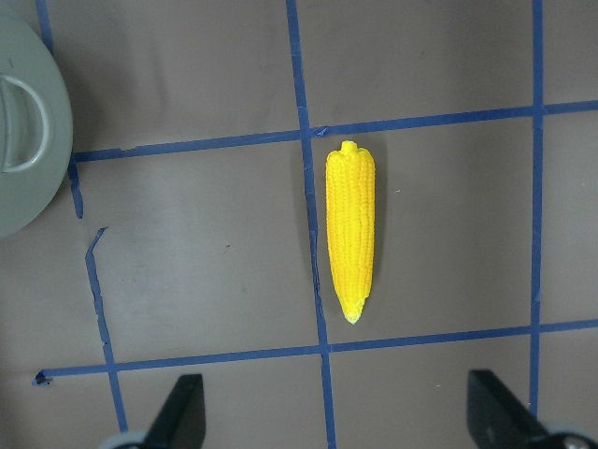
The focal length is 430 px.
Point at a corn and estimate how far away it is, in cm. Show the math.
Location: (349, 166)
Opposite edges: (350, 141), (350, 322)
Size in the image = 322 - 141 = 181 px
Actual size ≈ 18.6 cm
Depth = focal length · actual size / size in the image = 430 · 18.6 / 181 = 44.2 cm
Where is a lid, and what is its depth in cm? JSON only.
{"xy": [35, 119], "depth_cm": 34.4}
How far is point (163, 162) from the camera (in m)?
0.450
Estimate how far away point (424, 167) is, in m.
0.452
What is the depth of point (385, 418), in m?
0.515
